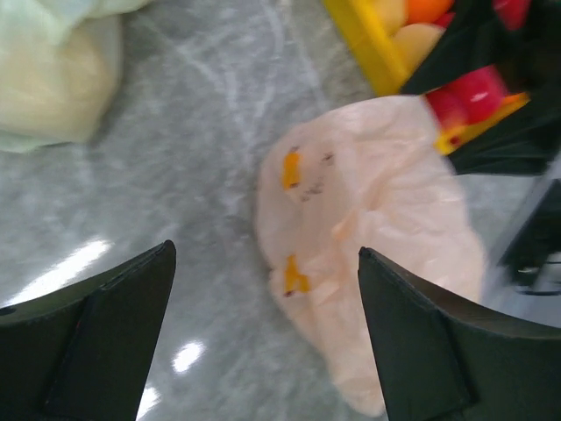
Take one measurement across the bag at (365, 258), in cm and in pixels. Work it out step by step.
Actual size ~ 15.5 cm
Opposite edges: (273, 293), (468, 221)
Apparent size = sqrt((468 - 273)**2 + (293 - 221)**2) = 208 px
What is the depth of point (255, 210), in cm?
35.5
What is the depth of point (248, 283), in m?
0.344
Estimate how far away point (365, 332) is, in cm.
22.1
